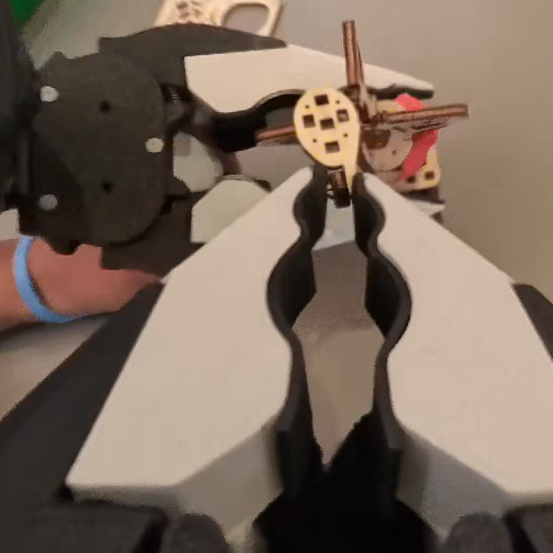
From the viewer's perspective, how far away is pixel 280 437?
0.073 m

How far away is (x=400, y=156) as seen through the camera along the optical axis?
17.4 cm

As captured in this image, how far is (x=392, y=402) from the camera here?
0.074 m

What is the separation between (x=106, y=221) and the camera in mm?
209

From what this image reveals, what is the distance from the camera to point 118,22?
1.371 feet

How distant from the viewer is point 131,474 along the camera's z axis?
0.070 meters

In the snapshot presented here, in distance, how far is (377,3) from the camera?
0.344m
